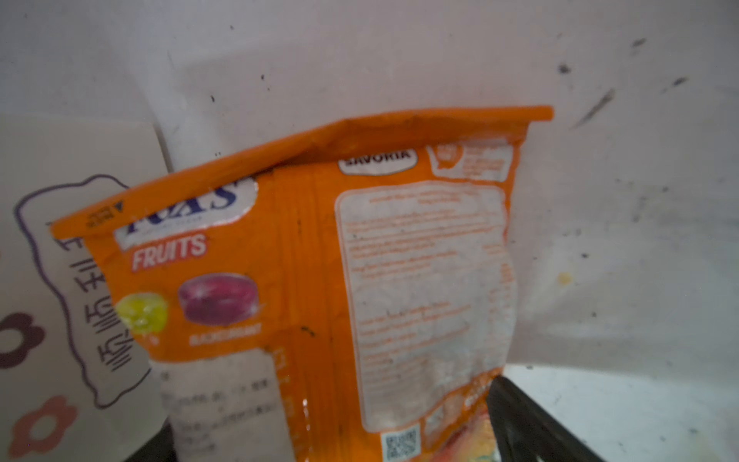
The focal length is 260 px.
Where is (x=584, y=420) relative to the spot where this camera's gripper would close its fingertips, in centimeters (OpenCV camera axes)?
(8.8, 1.3, 0.6)

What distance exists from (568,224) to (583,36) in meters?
0.05

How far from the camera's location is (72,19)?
12.0 centimetres

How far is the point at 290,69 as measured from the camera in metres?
0.10

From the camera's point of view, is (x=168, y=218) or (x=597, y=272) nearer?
(x=168, y=218)

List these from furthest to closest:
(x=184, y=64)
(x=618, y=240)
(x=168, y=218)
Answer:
(x=184, y=64) → (x=618, y=240) → (x=168, y=218)

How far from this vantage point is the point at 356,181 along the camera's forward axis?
66 millimetres

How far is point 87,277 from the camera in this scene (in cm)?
8.1

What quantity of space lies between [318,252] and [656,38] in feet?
0.34

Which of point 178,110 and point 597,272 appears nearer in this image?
point 597,272

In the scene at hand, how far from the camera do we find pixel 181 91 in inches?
4.46

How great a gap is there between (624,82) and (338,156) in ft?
0.27

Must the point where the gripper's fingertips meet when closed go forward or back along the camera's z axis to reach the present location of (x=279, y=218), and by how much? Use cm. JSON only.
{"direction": "back", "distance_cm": 3.2}

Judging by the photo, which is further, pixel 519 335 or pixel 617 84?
pixel 519 335

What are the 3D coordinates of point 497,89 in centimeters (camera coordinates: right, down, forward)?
(4.2, -4.5, 8.0)

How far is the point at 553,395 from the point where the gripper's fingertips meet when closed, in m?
0.08

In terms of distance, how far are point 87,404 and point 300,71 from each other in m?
0.12

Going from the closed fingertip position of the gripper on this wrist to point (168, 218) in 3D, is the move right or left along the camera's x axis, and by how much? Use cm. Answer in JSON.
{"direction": "left", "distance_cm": 4.4}

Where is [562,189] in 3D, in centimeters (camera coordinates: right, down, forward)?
(6.4, -1.7, 8.3)

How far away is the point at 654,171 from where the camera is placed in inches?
2.96

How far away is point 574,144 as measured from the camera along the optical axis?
0.258ft

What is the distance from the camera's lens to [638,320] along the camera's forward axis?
0.09m

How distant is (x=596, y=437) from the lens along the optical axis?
3.97 inches

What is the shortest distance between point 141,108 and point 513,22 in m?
0.16

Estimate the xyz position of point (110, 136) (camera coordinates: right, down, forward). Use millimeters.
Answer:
(-97, -39, 100)

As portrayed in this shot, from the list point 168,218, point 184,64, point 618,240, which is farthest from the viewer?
point 184,64
